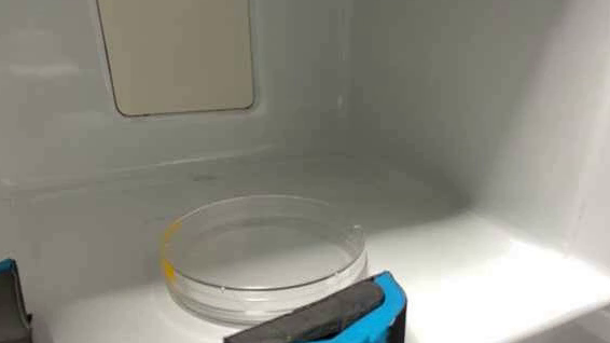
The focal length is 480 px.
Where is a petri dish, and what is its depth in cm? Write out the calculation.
Pixel: (265, 252)
Endpoints: (167, 286), (351, 224)
Apparent span = sqrt((351 - 167)^2 + (286 - 224)^2) = 194 px
Actual span ≈ 10.1 cm
Distance from the camera = focal length * actual span / apparent span = 480 * 10.1 / 194 = 25.0 cm
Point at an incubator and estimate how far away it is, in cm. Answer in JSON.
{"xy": [488, 111], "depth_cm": 29.0}
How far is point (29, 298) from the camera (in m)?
0.225
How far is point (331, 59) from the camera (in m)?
0.408
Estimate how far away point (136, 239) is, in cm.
27.8
